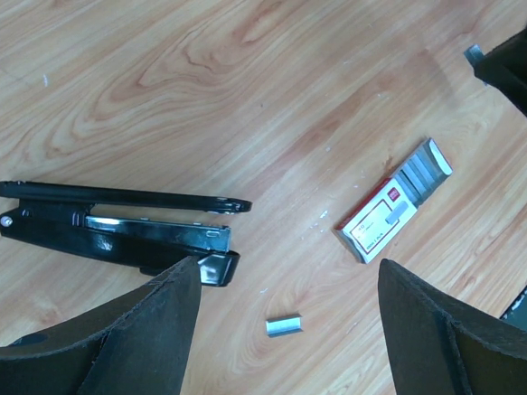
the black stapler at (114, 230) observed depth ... 250mm.
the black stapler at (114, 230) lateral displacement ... 113mm to the left.
